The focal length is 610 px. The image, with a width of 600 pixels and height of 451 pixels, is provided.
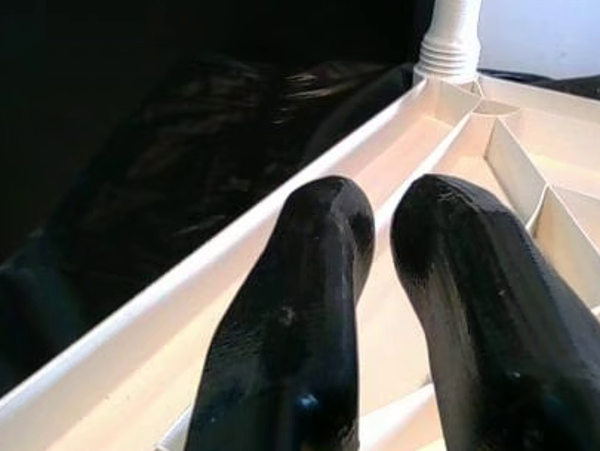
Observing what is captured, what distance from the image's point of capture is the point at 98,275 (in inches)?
11.17

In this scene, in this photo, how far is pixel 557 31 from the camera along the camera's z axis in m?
0.617

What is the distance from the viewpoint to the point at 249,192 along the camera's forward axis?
0.356 meters

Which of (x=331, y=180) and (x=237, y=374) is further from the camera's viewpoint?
(x=331, y=180)

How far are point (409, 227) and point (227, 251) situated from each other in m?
0.178

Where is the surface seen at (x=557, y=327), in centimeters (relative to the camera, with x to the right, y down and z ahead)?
(2.7, 1.1, 6.1)

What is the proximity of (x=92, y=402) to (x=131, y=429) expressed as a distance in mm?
17

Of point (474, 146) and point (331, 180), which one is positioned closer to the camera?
point (331, 180)

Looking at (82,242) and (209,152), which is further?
(209,152)

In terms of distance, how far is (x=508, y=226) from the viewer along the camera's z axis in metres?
0.075

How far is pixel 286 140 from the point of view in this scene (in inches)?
16.46

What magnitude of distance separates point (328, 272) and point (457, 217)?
2.0 cm

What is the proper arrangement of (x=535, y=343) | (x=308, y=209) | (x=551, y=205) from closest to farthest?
1. (x=535, y=343)
2. (x=308, y=209)
3. (x=551, y=205)

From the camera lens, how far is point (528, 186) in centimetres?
33.3

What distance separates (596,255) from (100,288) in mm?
224

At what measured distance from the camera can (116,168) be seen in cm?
37.5

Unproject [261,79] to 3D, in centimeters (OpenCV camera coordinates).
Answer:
(-3.3, -12.9, 52.6)

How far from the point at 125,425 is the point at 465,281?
6.31 inches

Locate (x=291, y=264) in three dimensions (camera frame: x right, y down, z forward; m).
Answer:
(-0.001, 0.005, 0.073)

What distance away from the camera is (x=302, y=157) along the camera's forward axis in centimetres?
39.3

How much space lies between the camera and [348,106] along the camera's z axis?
46.0 centimetres

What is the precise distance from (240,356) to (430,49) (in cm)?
43.1

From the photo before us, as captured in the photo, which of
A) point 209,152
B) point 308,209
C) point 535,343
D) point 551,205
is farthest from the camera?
point 209,152
